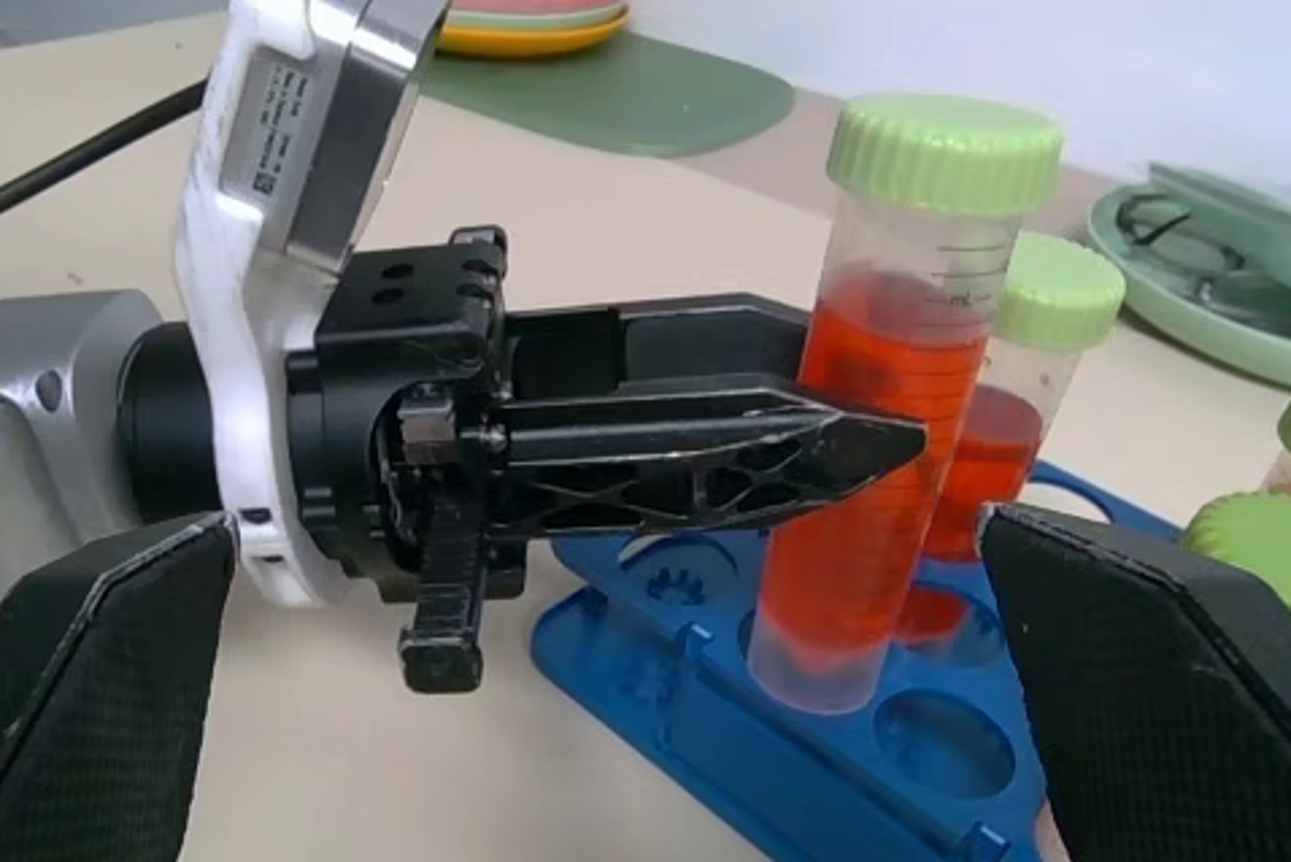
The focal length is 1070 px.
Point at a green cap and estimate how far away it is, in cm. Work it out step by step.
Position in the image: (962, 158)
Edge pixels: (835, 134), (1056, 174)
Apparent size = √((1056 - 835)² + (174 - 134)²) = 225 px
Real size ≈ 3.3 cm
Depth = focal length · real size / apparent size = 1070 · 3.3 / 225 = 15.7 cm
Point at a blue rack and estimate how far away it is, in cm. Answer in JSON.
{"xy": [895, 806], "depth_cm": 20.3}
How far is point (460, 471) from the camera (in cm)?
17.2
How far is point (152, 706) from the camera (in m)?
0.08
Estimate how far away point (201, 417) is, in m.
0.19
